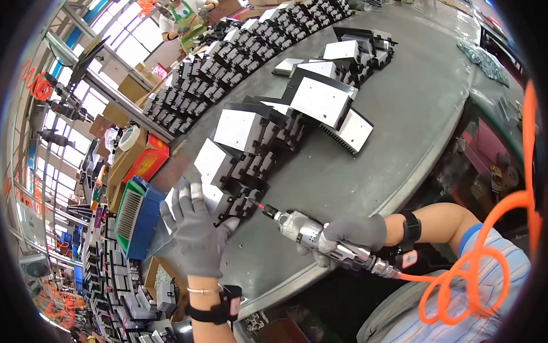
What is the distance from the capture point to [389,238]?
202 mm

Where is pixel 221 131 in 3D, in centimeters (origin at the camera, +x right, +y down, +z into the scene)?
(-9.4, -7.1, 30.3)

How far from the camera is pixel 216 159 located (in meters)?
0.305

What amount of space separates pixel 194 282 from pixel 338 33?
667 mm

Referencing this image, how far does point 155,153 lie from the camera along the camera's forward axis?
0.558 m

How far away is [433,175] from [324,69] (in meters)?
0.871

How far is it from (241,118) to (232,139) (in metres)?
0.037

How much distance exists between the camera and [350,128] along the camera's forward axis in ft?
0.978

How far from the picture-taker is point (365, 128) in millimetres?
296

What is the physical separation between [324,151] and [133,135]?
25.18 inches

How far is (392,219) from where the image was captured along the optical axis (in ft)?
0.699

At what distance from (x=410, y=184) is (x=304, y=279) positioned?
0.871ft

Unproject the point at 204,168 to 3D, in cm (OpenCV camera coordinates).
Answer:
(-13.0, -0.5, 31.5)

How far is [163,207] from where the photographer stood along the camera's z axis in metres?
0.269

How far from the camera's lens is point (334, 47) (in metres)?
0.347

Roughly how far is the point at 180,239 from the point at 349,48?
512 mm

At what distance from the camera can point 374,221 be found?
203 mm

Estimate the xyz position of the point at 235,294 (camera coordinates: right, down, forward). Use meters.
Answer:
(-0.065, 0.208, 0.245)
